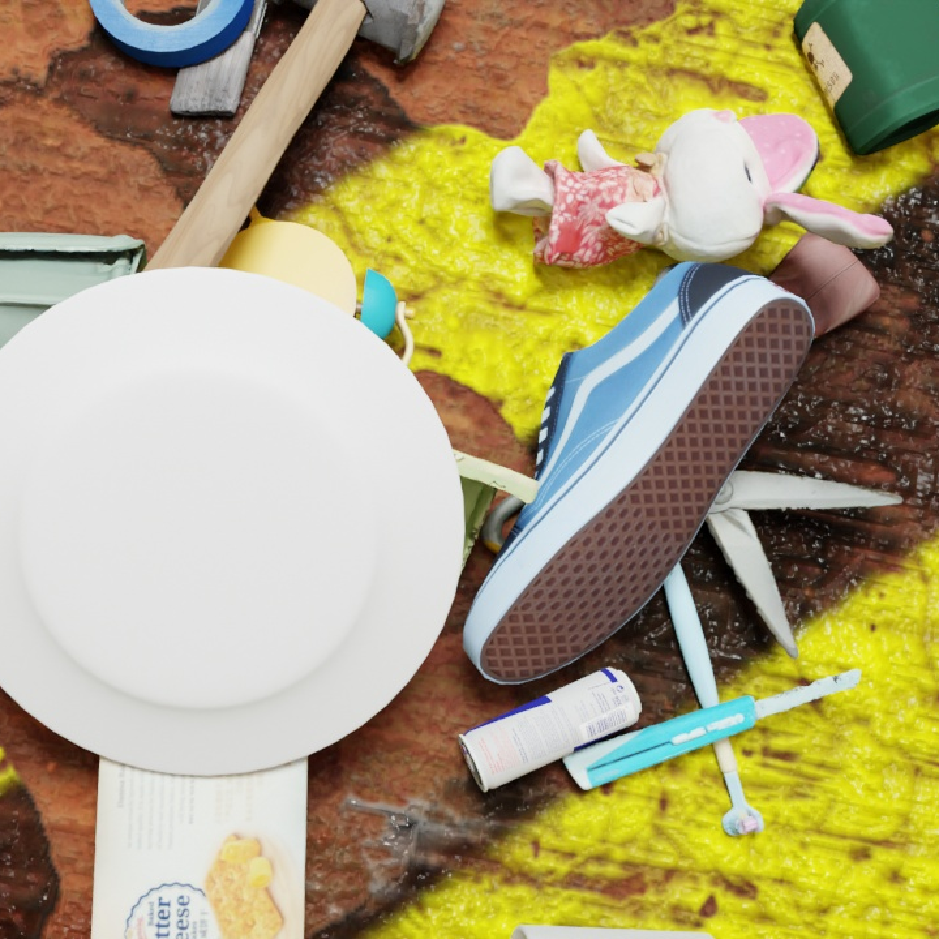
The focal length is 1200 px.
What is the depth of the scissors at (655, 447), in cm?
65.2
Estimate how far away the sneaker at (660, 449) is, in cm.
62.5
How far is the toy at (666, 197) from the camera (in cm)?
64.7
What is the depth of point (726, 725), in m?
0.628
